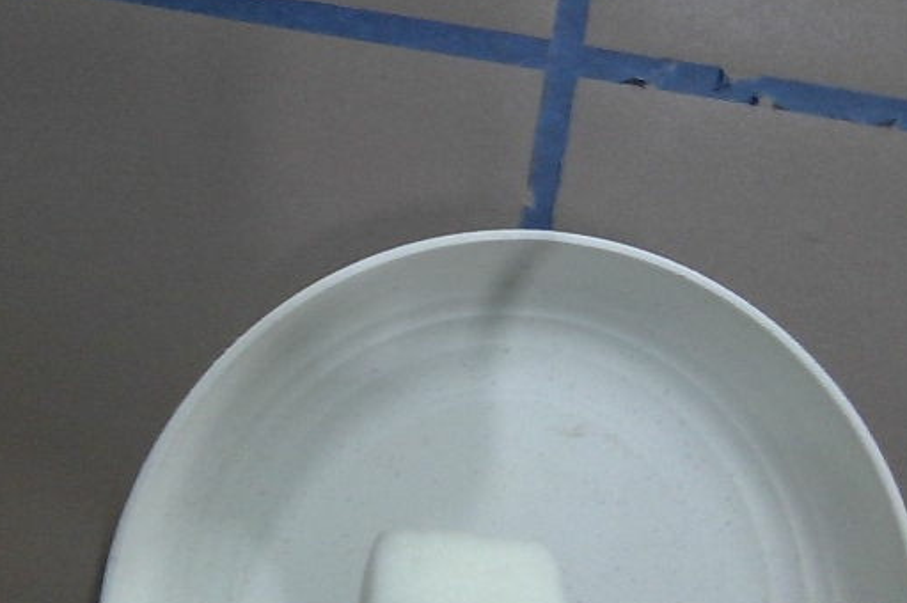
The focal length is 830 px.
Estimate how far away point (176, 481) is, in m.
0.210
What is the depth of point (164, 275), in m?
0.239
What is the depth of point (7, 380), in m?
0.235
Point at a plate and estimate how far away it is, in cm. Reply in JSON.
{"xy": [567, 392], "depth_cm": 23.1}
